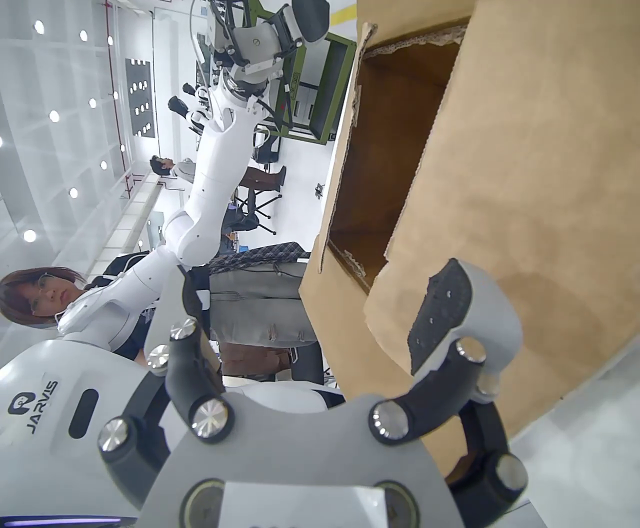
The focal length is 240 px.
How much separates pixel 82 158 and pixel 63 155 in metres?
0.447

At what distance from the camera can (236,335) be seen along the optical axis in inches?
34.80

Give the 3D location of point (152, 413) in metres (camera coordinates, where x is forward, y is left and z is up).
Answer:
(0.072, 0.048, -0.048)

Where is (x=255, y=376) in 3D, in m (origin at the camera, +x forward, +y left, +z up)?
(1.376, 0.308, -0.694)

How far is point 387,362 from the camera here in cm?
22.2

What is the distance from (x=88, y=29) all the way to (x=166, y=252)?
6698mm

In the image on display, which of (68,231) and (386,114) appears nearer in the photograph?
(386,114)

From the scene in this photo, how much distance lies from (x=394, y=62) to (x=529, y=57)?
0.179 meters

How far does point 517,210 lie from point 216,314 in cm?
90.5

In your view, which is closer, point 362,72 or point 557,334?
point 557,334

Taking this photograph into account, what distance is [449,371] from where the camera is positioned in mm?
64

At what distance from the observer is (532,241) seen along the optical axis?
108 millimetres

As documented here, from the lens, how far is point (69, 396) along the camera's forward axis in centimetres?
31.8

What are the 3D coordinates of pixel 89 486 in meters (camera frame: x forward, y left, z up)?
(0.278, 0.288, -0.303)

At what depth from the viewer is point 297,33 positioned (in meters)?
0.275

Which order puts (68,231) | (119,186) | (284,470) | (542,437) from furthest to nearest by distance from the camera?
(119,186), (68,231), (542,437), (284,470)

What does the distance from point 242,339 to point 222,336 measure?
74 millimetres

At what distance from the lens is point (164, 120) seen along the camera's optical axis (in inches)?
201.40

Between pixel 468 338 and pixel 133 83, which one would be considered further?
pixel 133 83

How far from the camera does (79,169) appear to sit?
14.433ft

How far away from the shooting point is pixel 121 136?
5.218 metres

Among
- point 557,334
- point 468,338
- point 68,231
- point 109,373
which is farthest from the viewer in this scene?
point 68,231

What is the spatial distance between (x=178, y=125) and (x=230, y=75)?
6.203m
